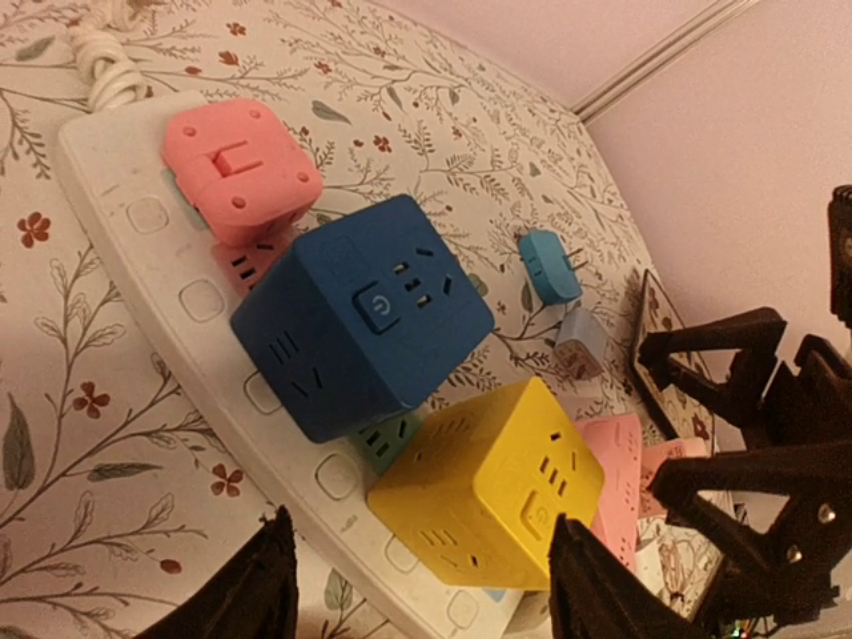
[request] Relative to the pink cube located at (240, 167), is a leftward gripper move in the camera view a move toward or away from it? Format: JSON
[reply] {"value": "toward"}
[request] Trimming the picture from its right side, which would disappear sooner: the yellow cube located at (486, 486) or the pink cube located at (240, 167)? Format: JSON
[reply] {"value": "the yellow cube"}
[request] Dragging the strip to the left in the image: toward the centre or away from the centre? Format: JSON
[reply] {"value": "away from the centre"}
[request] Sorting the pink cube located at (240, 167) and the blue cube located at (360, 313) by pixel row counted from the top, largest first, which ends up first in the list: the blue cube located at (360, 313) or the pink cube located at (240, 167)? Format: JSON
[reply] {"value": "the blue cube"}
[request] Is the list [the strip, the blue cube located at (360, 313)] already sorted by image x from smallest to largest, with x growing rightward? Format: JSON
[reply] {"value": "yes"}
[request] A scanner reads this picture one horizontal line at a time, beginning with the bottom line. Which of the yellow cube located at (486, 486) or the blue cube located at (360, 313) does it reach first? Format: JSON
[reply] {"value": "the yellow cube"}
